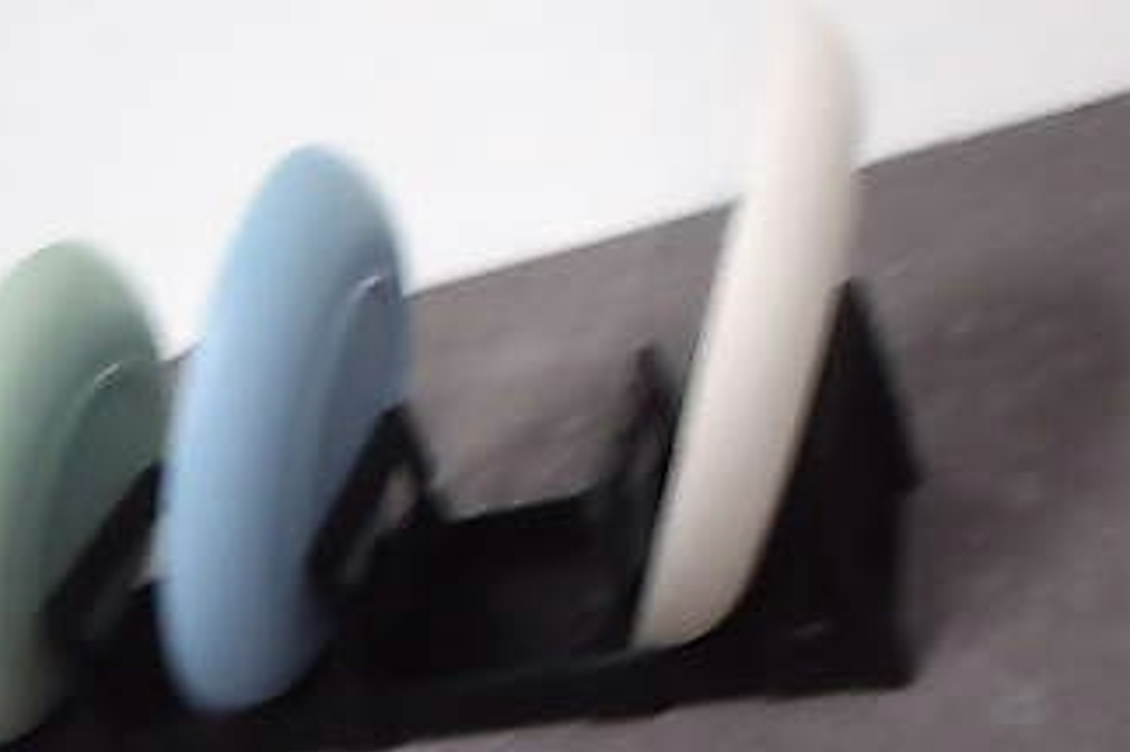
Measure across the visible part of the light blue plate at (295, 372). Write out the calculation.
Physical size ~ 17.8 cm
Edge pixels: (191, 701), (362, 175)
Apparent size = sqrt((362 - 191)**2 + (701 - 175)**2) = 553 px
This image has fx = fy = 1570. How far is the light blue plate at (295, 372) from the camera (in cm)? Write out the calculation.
Distance = focal length * physical size / apparent size = 1570 * 17.8 / 553 = 50.5 cm
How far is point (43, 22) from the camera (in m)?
0.859
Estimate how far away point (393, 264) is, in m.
0.541
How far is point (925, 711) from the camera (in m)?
0.453
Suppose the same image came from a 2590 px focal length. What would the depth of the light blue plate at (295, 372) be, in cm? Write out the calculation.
Distance = focal length * physical size / apparent size = 2590 * 17.8 / 553 = 83.4 cm
